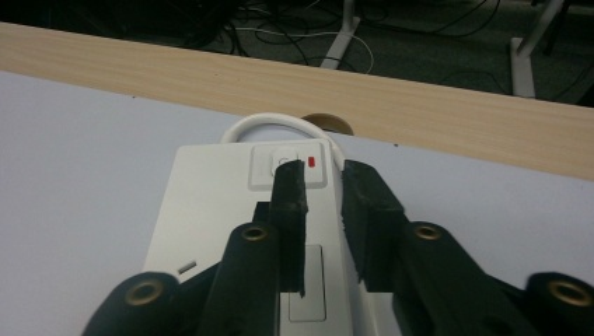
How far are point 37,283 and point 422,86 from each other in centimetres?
29.1

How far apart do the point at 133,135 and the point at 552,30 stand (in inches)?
68.37

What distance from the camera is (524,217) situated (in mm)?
157

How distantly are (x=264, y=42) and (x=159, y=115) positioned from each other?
4.540 feet

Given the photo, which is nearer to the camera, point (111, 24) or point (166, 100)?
point (166, 100)

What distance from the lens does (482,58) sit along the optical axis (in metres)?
1.30

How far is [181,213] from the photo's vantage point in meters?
0.14

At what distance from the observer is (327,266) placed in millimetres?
123

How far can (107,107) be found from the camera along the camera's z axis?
0.23 metres

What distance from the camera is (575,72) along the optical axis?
1183 millimetres

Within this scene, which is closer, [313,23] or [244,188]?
[244,188]

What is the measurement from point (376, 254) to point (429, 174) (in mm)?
116

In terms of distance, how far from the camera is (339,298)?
115 mm

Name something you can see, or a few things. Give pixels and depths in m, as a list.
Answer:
- small red indicator light (311, 163): 0.153 m

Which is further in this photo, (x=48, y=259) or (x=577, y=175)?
(x=577, y=175)

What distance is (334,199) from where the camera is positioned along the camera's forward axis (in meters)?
0.14

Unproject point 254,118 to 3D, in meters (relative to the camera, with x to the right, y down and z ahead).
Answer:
(-0.028, -0.032, 0.200)

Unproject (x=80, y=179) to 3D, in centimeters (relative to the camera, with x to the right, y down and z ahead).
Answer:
(-13.7, 0.8, 19.1)
